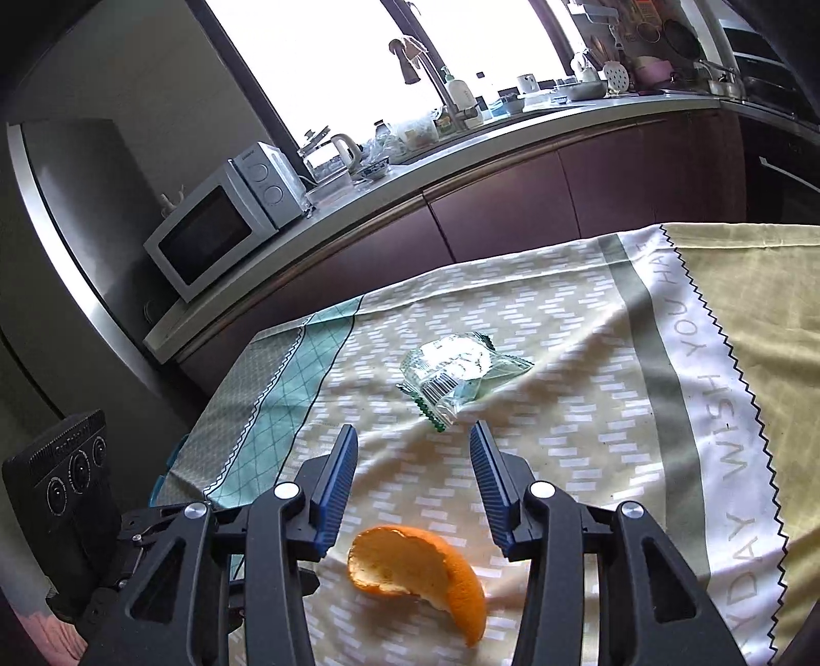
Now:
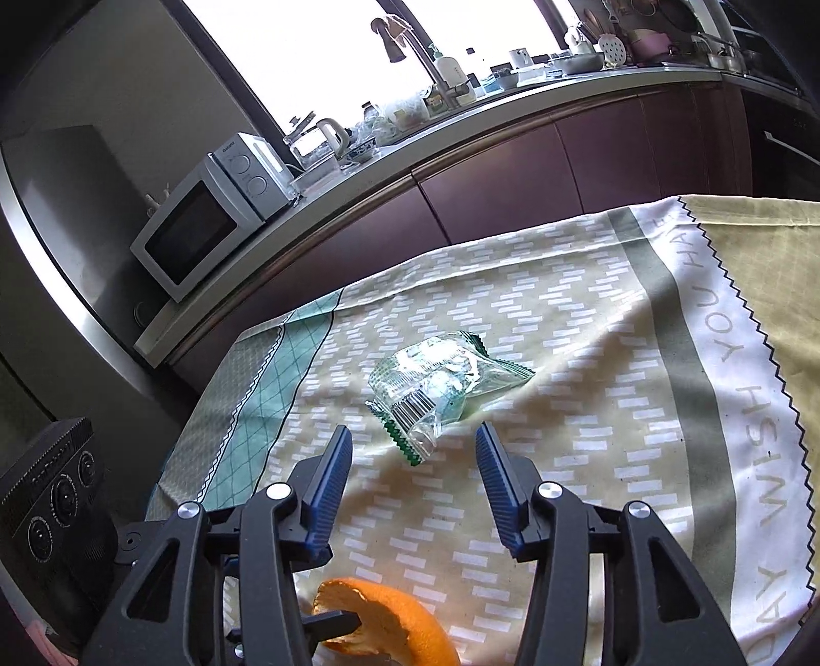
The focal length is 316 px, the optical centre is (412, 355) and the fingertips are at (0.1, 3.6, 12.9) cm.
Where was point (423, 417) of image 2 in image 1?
[447, 394]
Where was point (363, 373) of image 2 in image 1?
[386, 367]
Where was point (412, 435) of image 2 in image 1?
[438, 409]
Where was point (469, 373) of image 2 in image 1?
[482, 362]
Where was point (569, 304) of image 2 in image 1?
[562, 313]
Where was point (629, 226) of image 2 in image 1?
[616, 250]
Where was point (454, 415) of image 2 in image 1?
[471, 394]
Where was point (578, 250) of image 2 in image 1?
[572, 270]
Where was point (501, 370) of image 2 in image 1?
[508, 361]
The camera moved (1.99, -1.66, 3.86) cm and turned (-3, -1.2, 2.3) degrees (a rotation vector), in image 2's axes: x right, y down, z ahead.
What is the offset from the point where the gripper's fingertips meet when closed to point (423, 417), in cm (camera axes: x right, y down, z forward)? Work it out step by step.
Same point in image 1: (447, 394)
Lens distortion: small
With the camera's turn undone = (447, 394) rotated by (3, 1.2, -2.3) degrees = (455, 376)
Disparity in y = 376 − 417 = -41 px
Pixels from centre = 376 − 355 = 21 px
Depth = (focal length × move down − pixels from centre × move ahead) / disparity = (316 × (-1.66) − 21 × 3.86) / (-41) = (-524.56 − 81.06) / (-41) = -605.62 / (-41) = 14.8 cm
Right of the camera = (x − centre x) × depth / focal length = (423 − 412) × 14.8 / 316 = 0.5 cm
Down from the camera = (y − centre y) × depth / focal length = (417 − 355) × 14.8 / 316 = 2.9 cm
Offset = (right, down, depth) − fingertips = (0.5, 2.9, 14.8) − (0.1, 3.6, 12.9) = (0.4, -0.7, 1.9) cm
Between the fingers? no
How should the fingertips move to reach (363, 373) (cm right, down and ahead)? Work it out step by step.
Same point in image 1: (386, 367)
Lens distortion: small
With the camera's turn undone = (386, 367) rotated by (3, 1.2, -2.3) degrees = (393, 351)
Disparity in x = 393 − 363 = 30 px
Pixels from centre = 393 − 412 = -19 px
Depth = (focal length × move right − pixels from centre × move ahead) / disparity = (316 × 1.99 − (-19) × 3.86) / 30 = (628.84 − (-73.34)) / 30 = 702.18 / 30 = 23.4 cm
Right of the camera = (x − centre x) × depth / focal length = (363 − 412) × 23.4 / 316 = -3.6 cm
Down from the camera = (y − centre y) × depth / focal length = (373 − 355) × 23.4 / 316 = 1.3 cm
Offset = (right, down, depth) − fingertips = (-3.6, 1.3, 23.4) − (0.1, 3.6, 12.9) = (-3.7, -2.3, 10.5) cm
Between the fingers? no
